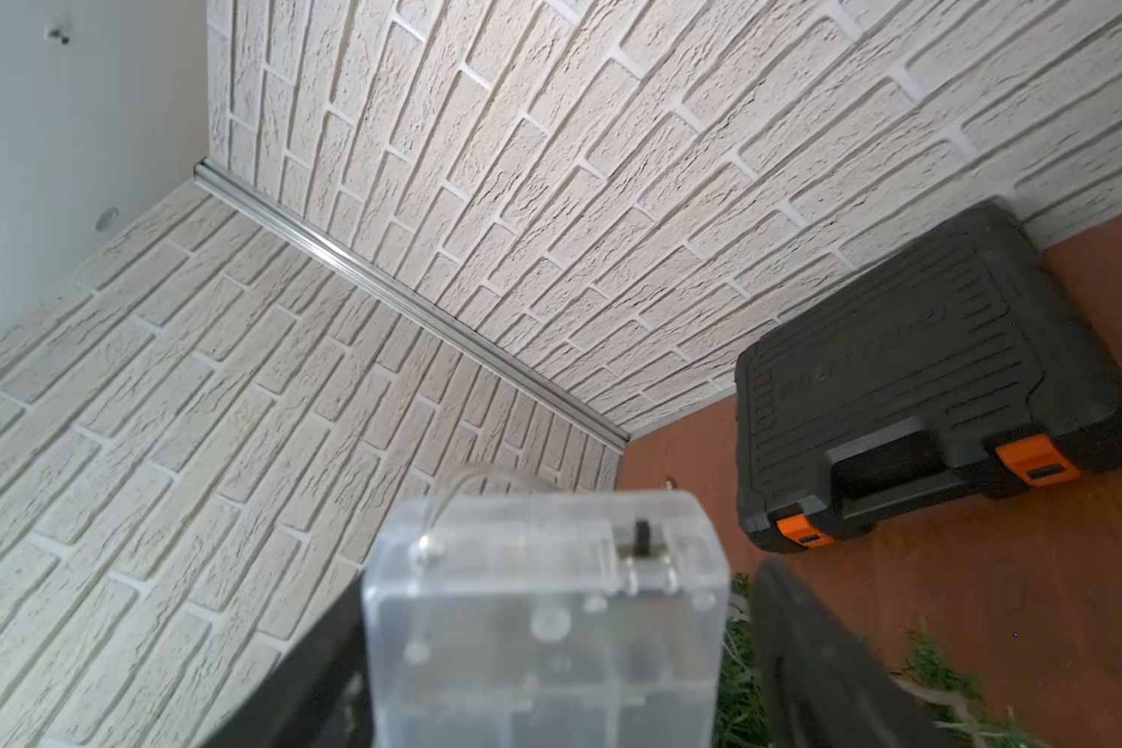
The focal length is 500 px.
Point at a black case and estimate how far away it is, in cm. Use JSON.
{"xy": [951, 356], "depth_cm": 48.5}
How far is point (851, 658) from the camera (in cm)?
7.4
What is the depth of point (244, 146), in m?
0.83
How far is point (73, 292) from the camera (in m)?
0.74
